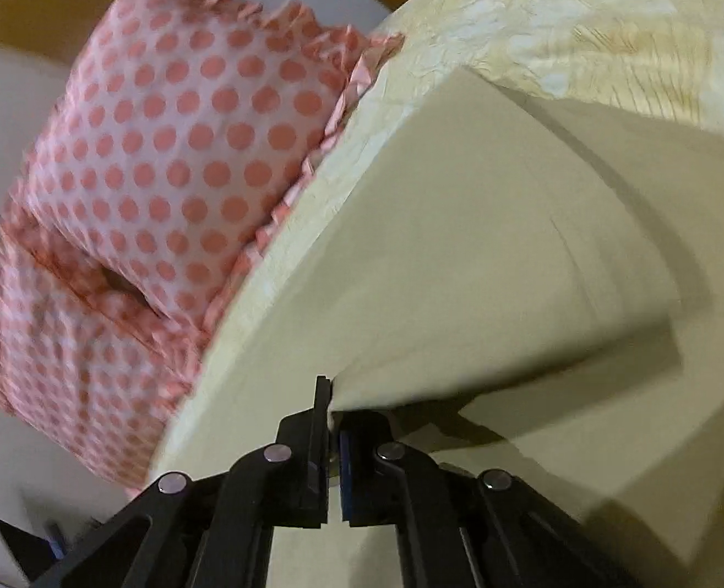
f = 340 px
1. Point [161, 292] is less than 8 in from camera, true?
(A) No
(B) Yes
A
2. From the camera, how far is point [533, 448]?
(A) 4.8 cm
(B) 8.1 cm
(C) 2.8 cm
B
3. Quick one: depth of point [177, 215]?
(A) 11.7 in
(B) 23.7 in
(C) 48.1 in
A
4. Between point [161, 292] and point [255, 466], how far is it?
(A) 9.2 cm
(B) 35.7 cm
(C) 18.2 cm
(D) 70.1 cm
B
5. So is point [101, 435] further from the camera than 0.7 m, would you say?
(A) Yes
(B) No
B
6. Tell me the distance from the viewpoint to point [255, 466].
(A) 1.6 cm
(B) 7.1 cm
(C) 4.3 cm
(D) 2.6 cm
B
